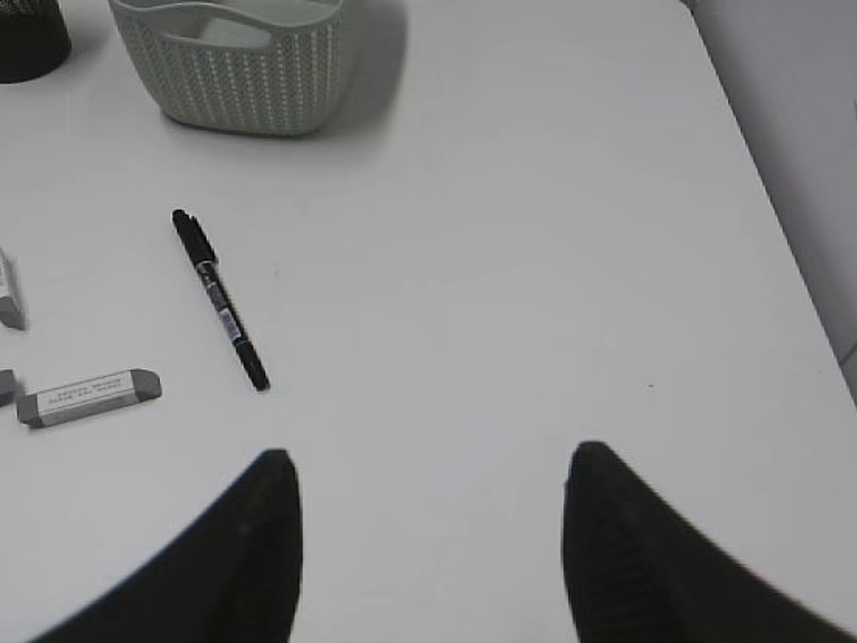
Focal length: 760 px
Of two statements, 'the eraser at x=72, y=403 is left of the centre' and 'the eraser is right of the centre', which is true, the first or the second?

The first

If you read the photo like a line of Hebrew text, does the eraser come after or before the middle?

After

